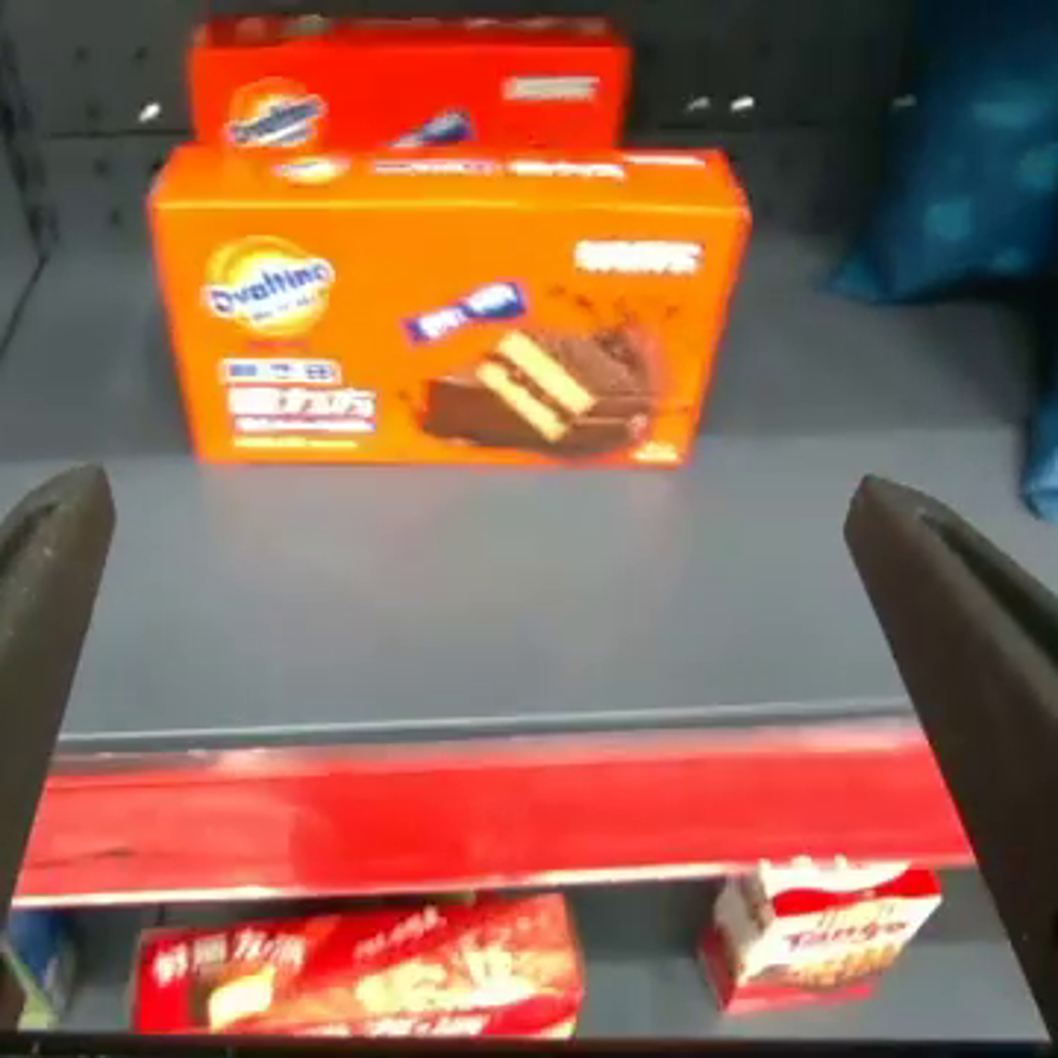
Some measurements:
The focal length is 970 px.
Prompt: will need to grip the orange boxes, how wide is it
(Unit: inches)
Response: 4.0 inches

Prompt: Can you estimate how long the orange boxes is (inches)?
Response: 6.8 inches

